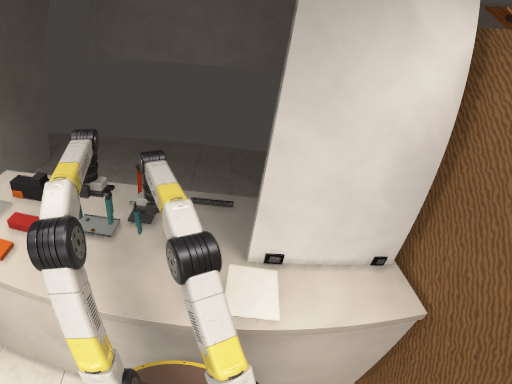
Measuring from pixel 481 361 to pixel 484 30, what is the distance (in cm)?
146.3

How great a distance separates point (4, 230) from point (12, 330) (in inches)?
24.44

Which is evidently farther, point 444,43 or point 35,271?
point 35,271

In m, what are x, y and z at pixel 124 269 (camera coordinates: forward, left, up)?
(0.991, 0.560, -0.330)

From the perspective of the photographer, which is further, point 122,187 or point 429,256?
point 122,187

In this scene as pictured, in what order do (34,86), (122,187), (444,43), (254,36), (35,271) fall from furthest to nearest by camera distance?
1. (254,36)
2. (34,86)
3. (122,187)
4. (35,271)
5. (444,43)

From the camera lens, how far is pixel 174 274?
52.1 centimetres

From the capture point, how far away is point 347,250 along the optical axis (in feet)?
3.988

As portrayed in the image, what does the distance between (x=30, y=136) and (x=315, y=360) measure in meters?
4.537

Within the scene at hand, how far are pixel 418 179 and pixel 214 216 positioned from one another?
1.084m

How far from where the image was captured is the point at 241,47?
502.7cm

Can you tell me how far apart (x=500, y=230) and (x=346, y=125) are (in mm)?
778

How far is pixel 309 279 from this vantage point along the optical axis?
44.99 inches

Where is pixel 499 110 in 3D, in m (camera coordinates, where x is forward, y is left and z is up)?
(0.730, -1.025, 0.343)

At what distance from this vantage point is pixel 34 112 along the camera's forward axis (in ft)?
9.627

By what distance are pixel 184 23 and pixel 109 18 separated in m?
1.797

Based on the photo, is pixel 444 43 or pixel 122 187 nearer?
pixel 444 43

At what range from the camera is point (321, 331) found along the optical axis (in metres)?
0.921

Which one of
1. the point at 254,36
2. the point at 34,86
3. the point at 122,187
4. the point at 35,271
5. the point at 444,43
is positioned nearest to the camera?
the point at 444,43

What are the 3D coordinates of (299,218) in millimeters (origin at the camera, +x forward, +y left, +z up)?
(1094, -183, -112)

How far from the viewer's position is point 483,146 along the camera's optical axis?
2.736 ft

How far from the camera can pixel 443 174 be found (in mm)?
1088

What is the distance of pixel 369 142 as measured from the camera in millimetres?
950
